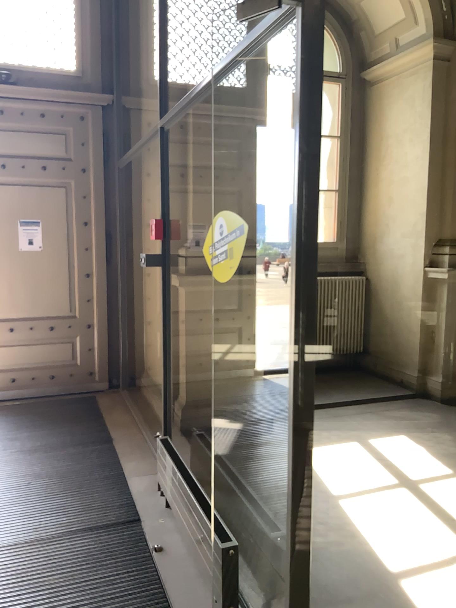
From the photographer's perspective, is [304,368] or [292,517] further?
[292,517]

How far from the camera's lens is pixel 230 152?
4.24 m

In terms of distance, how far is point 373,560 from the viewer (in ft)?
8.33

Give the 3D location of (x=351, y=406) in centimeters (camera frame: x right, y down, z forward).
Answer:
(120, 104, 489)

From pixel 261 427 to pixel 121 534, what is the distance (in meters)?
1.77

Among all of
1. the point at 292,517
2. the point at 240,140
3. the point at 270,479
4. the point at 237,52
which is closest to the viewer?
the point at 292,517

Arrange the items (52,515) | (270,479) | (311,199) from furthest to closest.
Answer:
(270,479) → (52,515) → (311,199)

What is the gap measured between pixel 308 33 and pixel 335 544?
2.40 metres

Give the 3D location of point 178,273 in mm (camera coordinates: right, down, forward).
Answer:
(-403, -199, 4203)

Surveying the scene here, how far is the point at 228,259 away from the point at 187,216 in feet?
6.92

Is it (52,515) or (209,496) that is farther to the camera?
(52,515)

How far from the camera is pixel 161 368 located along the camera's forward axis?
3.45 m

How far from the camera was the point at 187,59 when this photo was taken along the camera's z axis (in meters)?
4.14

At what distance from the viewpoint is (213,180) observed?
4234 millimetres

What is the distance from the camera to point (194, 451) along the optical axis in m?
3.75

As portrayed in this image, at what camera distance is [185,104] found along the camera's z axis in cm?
267

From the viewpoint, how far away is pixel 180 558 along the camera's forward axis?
8.28ft

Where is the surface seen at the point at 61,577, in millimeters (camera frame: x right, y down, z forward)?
(-781, 1322, 2408)

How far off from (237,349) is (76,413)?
158 centimetres

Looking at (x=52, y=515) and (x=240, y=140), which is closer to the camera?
(x=52, y=515)

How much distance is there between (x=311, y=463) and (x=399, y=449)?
81cm

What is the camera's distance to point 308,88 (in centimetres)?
152

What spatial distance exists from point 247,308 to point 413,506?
196cm
